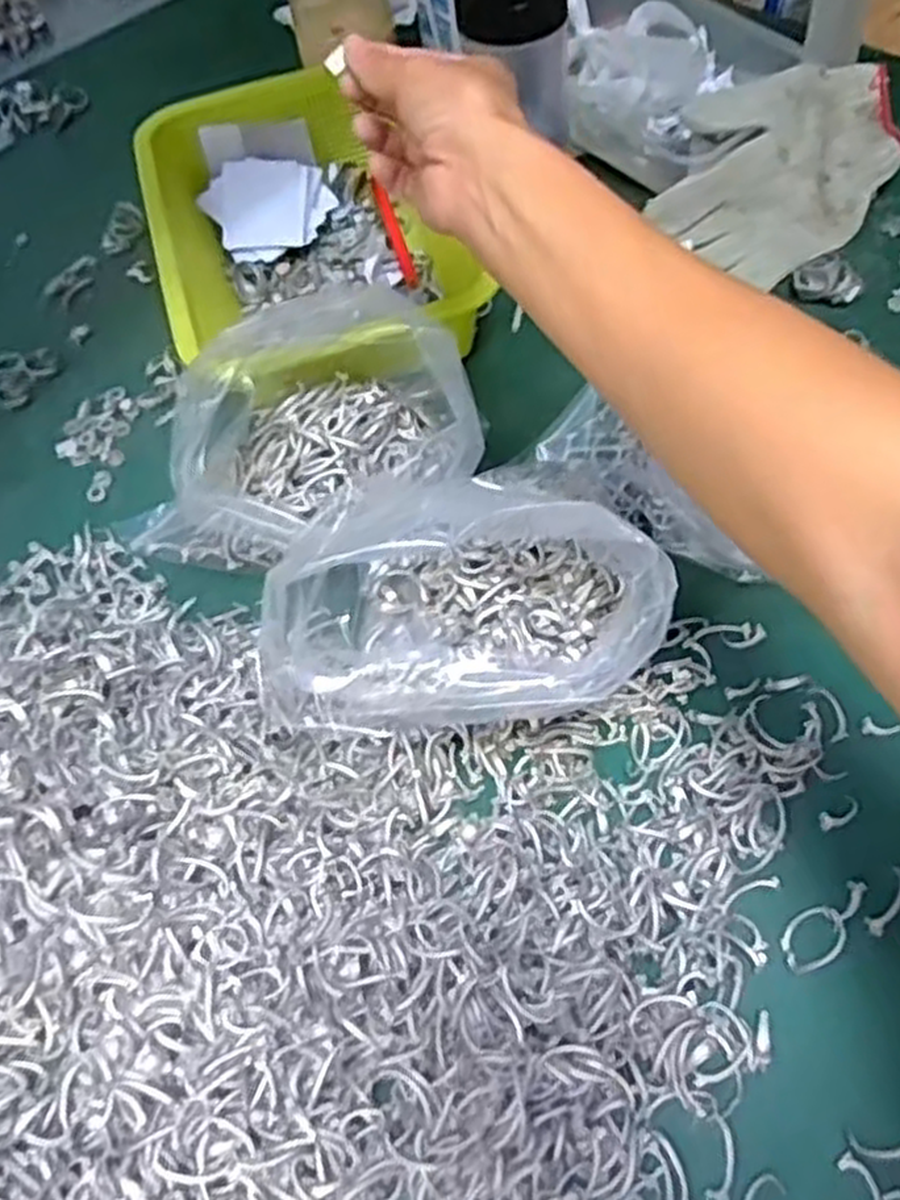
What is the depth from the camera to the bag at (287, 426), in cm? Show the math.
Edge pixels: (133, 546), (468, 388)
Physical span across the line of sight ≈ 20.0 cm
Apparent span = √((468 − 133)² + (546 − 388)²) = 370 px
Focal length ≈ 940 px
Distance = focal length × physical span / apparent span = 940 × 20.0 / 370 = 50.8 cm
